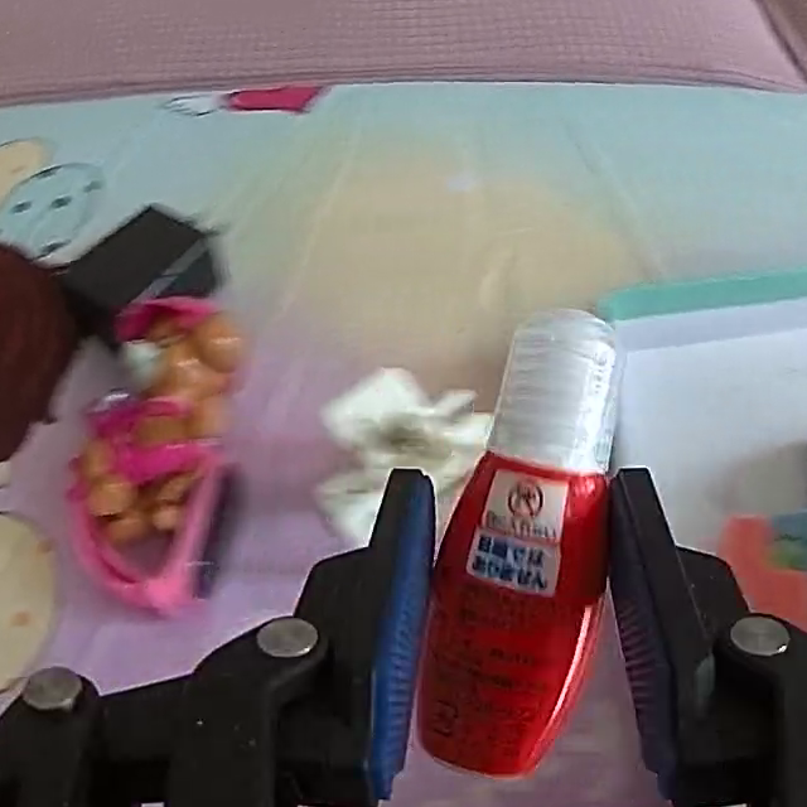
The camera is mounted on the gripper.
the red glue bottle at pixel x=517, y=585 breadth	2.4 centimetres.
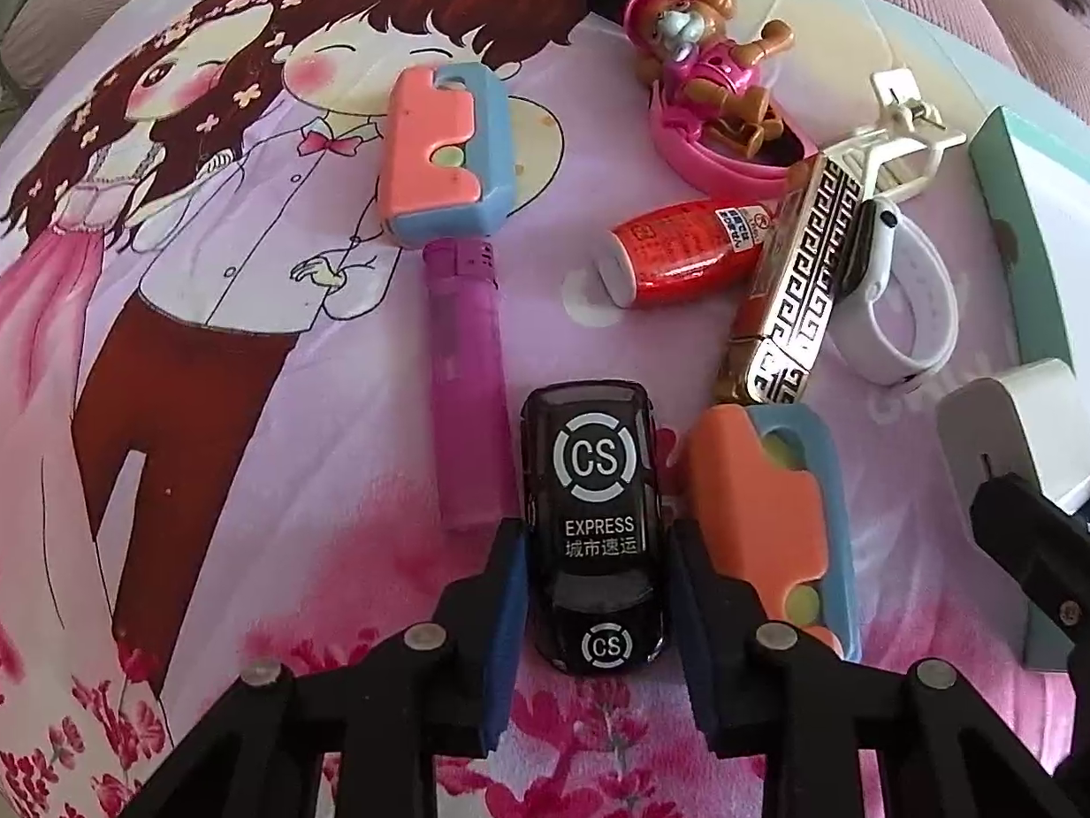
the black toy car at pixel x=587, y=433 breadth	2.8 centimetres.
